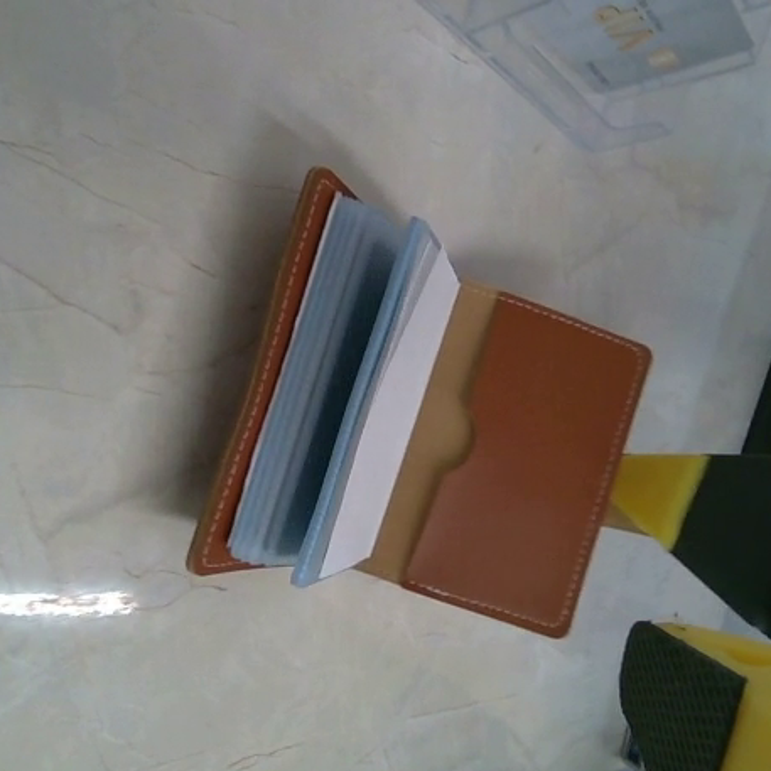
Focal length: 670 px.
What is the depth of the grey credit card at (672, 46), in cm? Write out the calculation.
Real size ≈ 6.9 cm
Endpoints: (547, 46), (751, 46)
Size in the image = 751 - 547 = 204 px
Depth = focal length × real size / size in the image = 670 × 6.9 / 204 = 22.7 cm
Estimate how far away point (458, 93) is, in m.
0.21
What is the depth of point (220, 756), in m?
0.21
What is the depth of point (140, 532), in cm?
17.1
